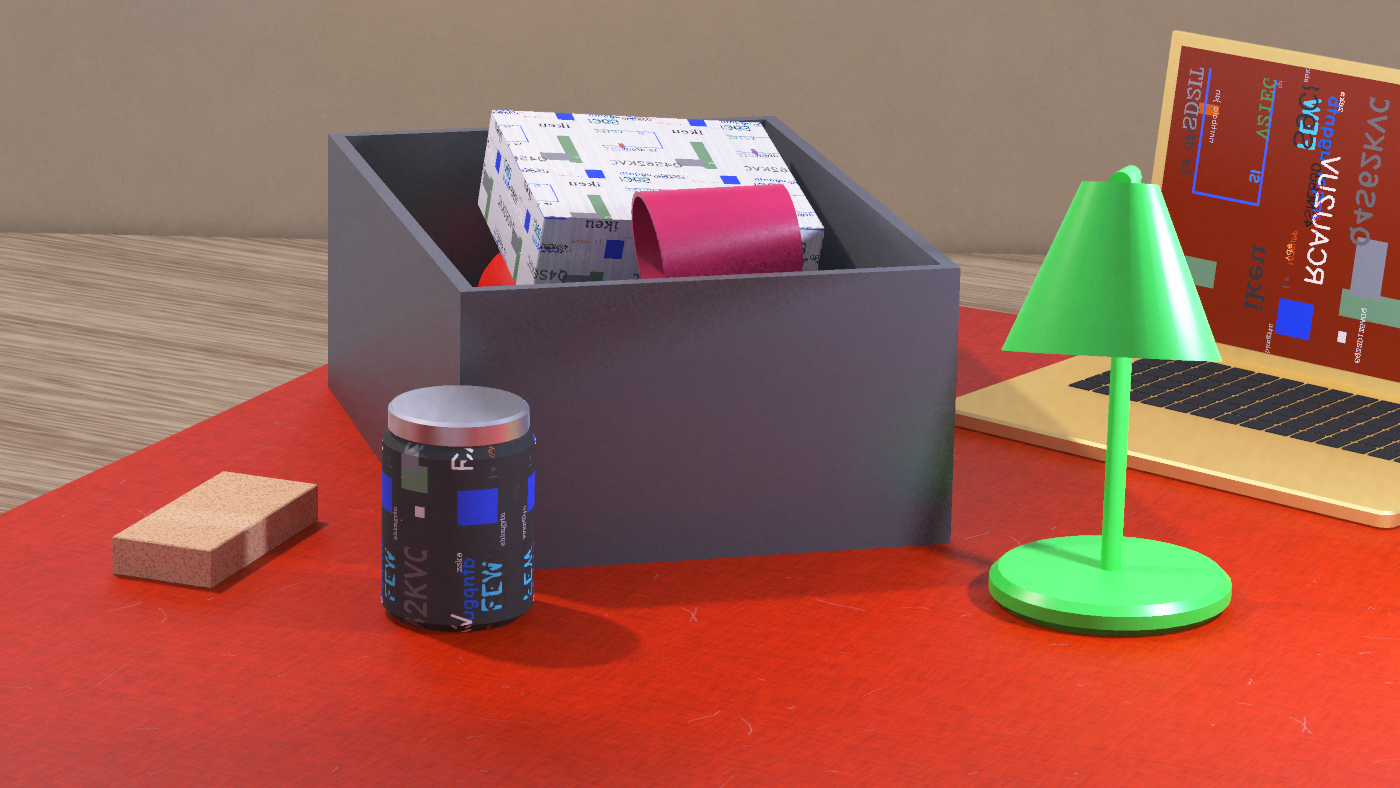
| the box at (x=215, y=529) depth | 2.89 m |
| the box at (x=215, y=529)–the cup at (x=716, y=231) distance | 0.35 m |
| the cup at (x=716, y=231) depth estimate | 2.96 m |
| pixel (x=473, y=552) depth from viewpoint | 2.78 m |
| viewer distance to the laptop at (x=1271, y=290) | 3.31 m |
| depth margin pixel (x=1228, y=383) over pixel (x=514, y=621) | 0.46 m |
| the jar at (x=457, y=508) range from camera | 2.77 m |
